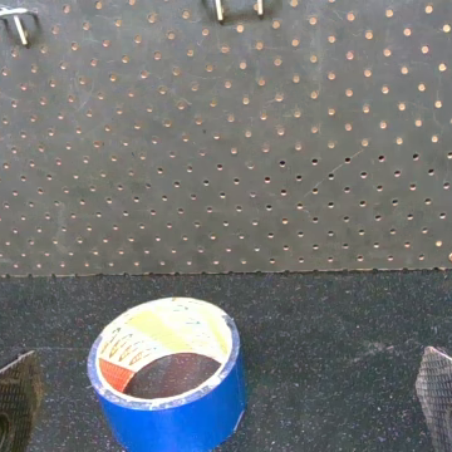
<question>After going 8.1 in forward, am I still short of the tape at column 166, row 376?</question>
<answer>No</answer>
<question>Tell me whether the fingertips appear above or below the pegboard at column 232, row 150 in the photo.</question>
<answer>Below</answer>
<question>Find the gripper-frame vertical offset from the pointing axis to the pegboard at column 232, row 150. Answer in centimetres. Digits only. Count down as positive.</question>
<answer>2.6</answer>
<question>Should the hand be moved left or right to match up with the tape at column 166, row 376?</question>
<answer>left</answer>
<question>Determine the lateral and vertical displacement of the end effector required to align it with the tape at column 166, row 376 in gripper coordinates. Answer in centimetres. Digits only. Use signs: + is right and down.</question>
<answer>[-4.8, 15.4]</answer>
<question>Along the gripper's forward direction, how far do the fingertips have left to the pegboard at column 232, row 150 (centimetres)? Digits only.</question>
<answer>24.8</answer>
